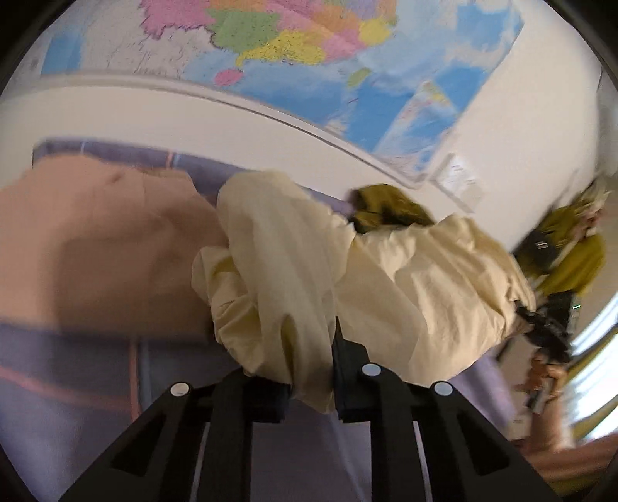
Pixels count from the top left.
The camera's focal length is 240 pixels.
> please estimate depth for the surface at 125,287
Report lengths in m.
0.141 metres.
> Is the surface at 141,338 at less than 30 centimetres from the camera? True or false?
True.
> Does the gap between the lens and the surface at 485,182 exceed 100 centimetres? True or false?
False.
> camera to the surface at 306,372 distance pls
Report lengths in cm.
8.1 centimetres.
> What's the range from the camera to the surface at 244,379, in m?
0.076 metres.
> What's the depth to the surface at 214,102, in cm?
26.1 centimetres.
